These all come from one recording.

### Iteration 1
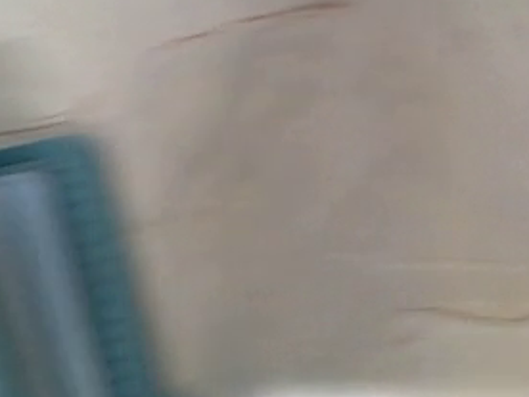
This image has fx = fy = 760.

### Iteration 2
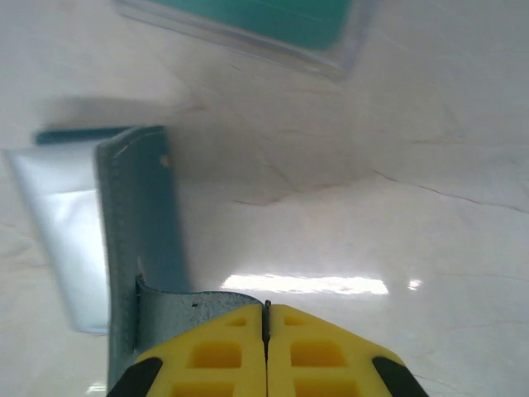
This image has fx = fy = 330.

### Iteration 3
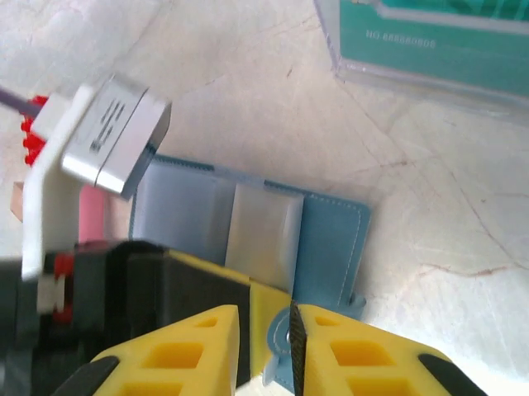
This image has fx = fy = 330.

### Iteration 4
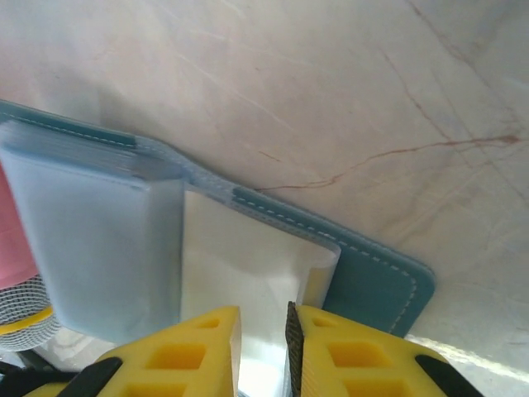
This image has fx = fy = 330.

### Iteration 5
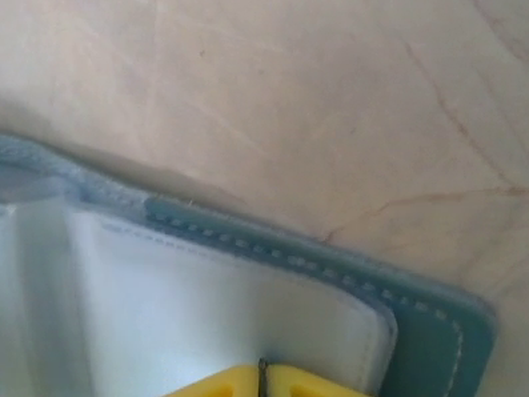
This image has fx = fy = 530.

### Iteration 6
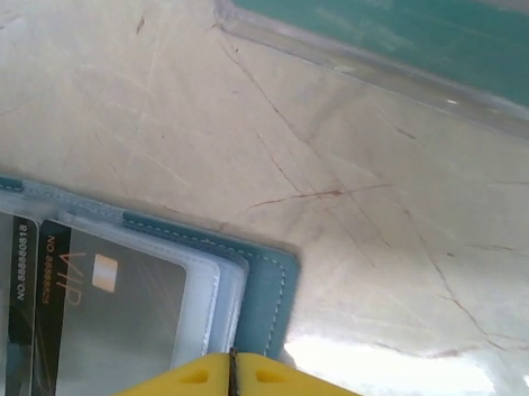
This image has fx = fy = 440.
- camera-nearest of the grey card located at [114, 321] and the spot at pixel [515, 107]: the spot at pixel [515, 107]
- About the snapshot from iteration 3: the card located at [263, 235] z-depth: 168 millimeters
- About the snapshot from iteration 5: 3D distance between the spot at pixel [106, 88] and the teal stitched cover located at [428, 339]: 66 millimeters
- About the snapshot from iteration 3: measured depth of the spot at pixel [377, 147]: 148 millimeters
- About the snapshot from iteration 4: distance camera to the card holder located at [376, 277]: 85 millimeters
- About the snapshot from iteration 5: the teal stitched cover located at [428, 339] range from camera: 75 millimeters
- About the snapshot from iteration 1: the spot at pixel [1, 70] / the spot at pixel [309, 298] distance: 54 millimeters
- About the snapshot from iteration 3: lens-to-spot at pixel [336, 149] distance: 159 millimeters
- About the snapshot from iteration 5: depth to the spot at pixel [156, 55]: 81 millimeters
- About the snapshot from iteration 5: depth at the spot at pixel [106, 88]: 90 millimeters
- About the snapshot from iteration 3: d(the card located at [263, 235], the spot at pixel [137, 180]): 71 millimeters
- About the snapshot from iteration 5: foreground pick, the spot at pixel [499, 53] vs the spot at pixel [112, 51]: the spot at pixel [499, 53]
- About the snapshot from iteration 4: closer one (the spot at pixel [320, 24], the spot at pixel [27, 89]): the spot at pixel [320, 24]
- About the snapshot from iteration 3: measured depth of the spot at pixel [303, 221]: 162 millimeters
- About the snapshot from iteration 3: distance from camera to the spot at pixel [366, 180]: 151 millimeters
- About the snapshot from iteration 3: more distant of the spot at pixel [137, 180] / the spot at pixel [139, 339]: the spot at pixel [137, 180]
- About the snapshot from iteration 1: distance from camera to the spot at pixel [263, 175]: 107 millimeters
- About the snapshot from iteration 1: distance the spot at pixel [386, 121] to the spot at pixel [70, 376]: 55 millimeters
